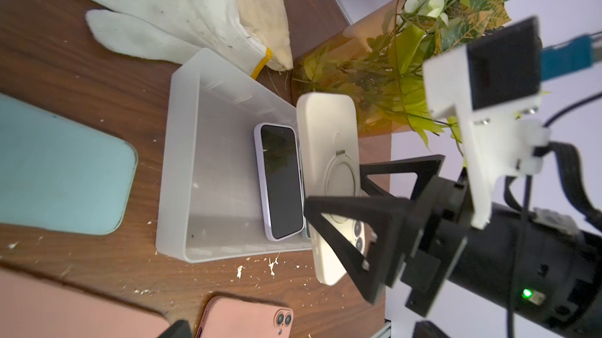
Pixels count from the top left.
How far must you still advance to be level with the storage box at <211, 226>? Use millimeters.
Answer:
155
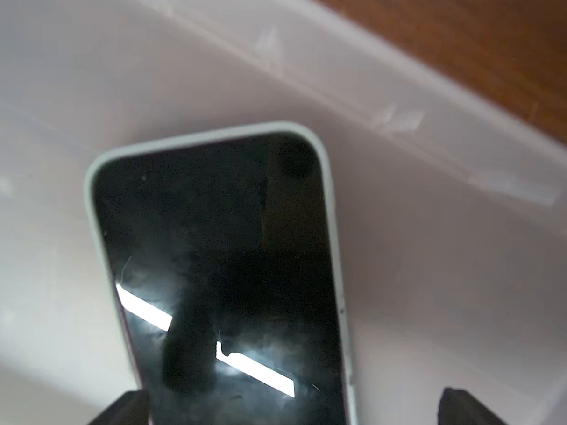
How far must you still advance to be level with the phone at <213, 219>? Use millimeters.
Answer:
34
